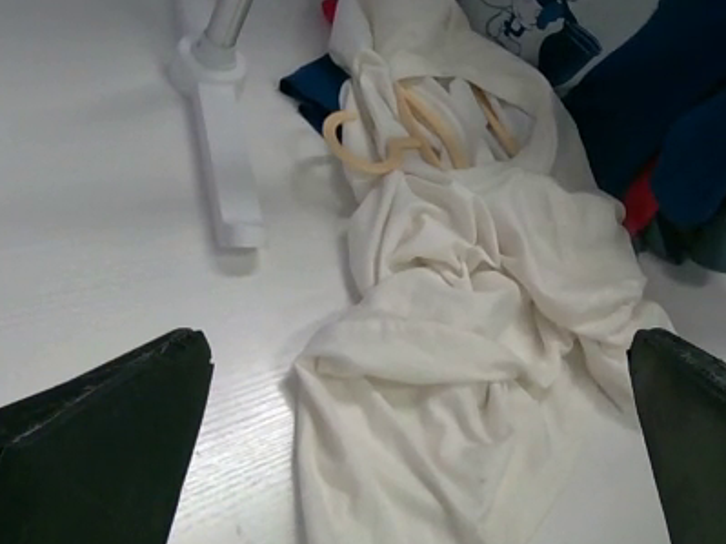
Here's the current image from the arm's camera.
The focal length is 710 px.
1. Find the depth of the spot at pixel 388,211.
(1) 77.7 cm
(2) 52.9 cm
(2) 52.9 cm
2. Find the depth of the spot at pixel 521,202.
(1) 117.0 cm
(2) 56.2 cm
(2) 56.2 cm
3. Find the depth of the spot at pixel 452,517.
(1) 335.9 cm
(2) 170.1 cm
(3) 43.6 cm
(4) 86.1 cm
(3) 43.6 cm
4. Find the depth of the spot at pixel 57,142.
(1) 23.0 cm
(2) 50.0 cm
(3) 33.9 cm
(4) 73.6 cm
(2) 50.0 cm
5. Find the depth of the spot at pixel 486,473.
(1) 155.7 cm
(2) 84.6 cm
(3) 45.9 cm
(3) 45.9 cm
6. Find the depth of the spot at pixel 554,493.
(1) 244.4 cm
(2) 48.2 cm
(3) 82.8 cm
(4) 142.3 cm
(2) 48.2 cm
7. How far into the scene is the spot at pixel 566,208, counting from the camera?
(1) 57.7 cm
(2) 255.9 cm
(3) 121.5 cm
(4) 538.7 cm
(1) 57.7 cm
